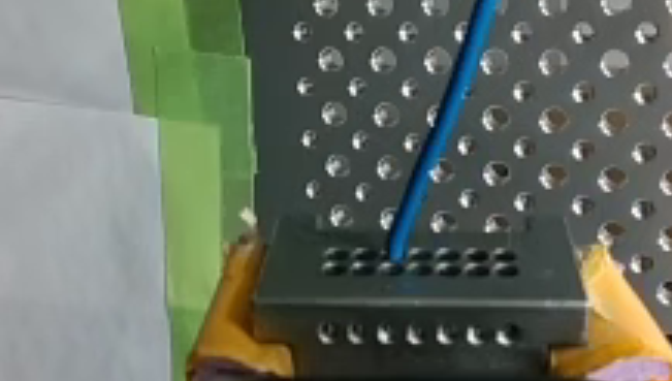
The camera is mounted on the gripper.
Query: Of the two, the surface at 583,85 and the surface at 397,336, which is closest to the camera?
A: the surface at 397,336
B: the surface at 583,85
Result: A: the surface at 397,336
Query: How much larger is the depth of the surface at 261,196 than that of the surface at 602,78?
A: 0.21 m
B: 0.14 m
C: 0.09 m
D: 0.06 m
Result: D: 0.06 m
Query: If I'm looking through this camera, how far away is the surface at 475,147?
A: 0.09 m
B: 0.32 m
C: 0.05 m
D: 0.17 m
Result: B: 0.32 m
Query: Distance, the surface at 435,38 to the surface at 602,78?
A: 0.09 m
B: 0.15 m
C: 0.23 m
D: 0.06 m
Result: D: 0.06 m
